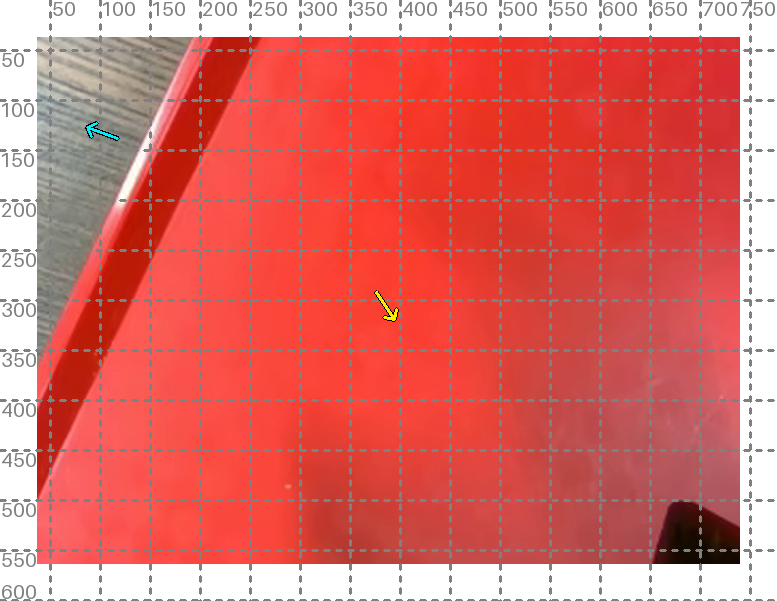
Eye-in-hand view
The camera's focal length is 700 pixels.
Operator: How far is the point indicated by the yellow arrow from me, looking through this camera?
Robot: 22.4 centimetres
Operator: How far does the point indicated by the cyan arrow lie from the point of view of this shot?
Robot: 20.2 centimetres
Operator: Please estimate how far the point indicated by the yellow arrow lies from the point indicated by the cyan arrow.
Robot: 11.2 centimetres
